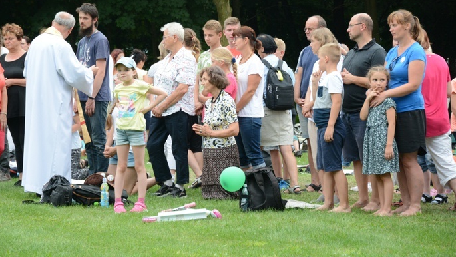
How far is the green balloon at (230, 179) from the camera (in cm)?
1350.0
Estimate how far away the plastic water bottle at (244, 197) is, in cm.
1348.6
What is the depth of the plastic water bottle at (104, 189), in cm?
1441.1
